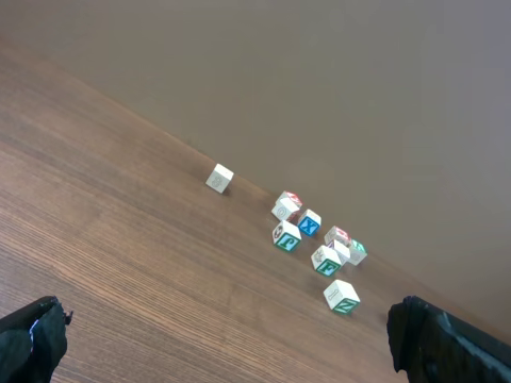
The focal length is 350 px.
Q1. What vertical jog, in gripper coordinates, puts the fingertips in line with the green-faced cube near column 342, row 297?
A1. The gripper should go 0.249 m down.

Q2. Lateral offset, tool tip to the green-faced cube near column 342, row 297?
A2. 0.142 m right, more or less.

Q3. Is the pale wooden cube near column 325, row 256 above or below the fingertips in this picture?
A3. In the picture, the pale wooden cube near column 325, row 256 is above the fingertips.

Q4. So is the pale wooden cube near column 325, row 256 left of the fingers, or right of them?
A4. Hmm, right.

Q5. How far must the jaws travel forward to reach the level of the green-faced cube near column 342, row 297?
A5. Around 0.274 m forward.

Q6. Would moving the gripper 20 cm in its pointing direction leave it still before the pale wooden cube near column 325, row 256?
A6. yes

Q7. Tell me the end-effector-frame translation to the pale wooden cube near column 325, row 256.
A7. The gripper should go 0.136 m right, 0.239 m down and 0.347 m forward.

